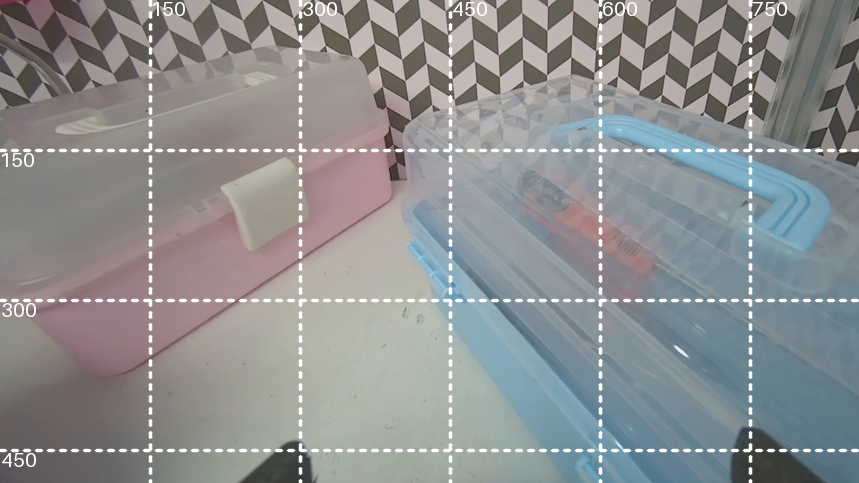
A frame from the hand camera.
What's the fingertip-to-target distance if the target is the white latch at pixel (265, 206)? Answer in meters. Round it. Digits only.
0.28
